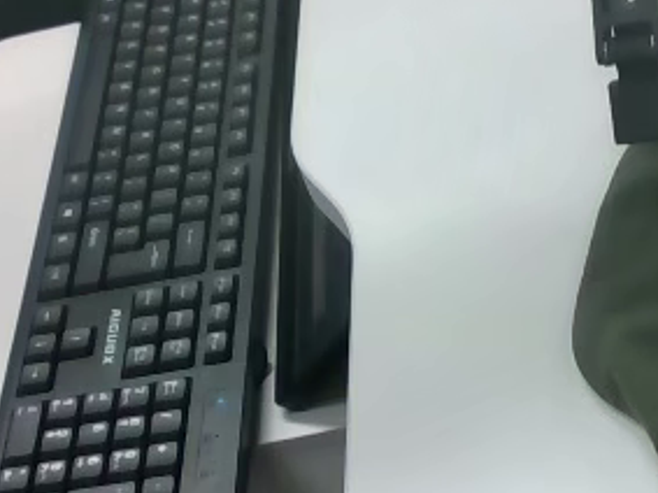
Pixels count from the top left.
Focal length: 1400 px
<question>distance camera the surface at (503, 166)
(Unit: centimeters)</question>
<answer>approx. 46.8 centimeters</answer>
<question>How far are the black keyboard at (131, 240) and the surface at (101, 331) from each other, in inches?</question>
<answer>approx. 2.4 inches</answer>
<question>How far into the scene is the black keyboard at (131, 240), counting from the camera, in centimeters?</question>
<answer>approx. 75.5 centimeters</answer>
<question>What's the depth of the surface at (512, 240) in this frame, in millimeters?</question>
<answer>approx. 445 millimeters</answer>
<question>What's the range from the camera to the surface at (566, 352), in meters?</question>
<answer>approx. 0.409 meters</answer>
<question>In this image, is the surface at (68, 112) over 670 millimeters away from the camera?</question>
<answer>yes</answer>
